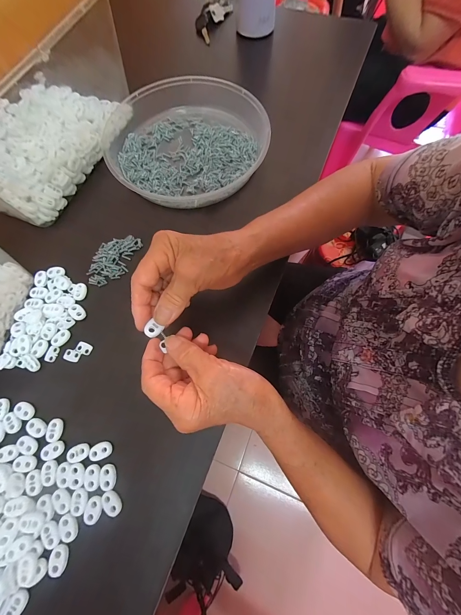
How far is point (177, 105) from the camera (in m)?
0.356
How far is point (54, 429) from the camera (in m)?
0.265
